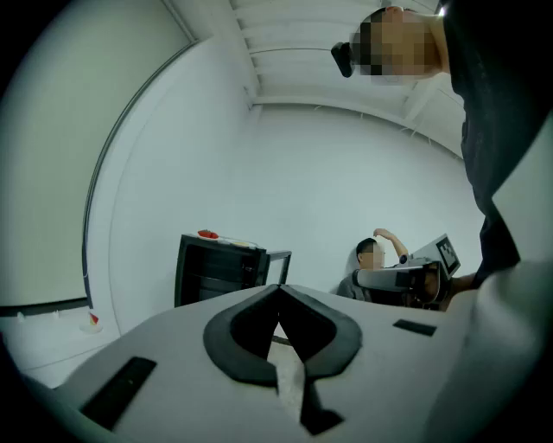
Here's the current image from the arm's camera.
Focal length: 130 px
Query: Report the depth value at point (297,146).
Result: Roughly 1.30 metres.
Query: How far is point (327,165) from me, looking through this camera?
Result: Roughly 1.23 metres.
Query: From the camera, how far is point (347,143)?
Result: Roughly 1.22 metres.
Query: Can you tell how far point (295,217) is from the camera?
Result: Roughly 1.21 metres.
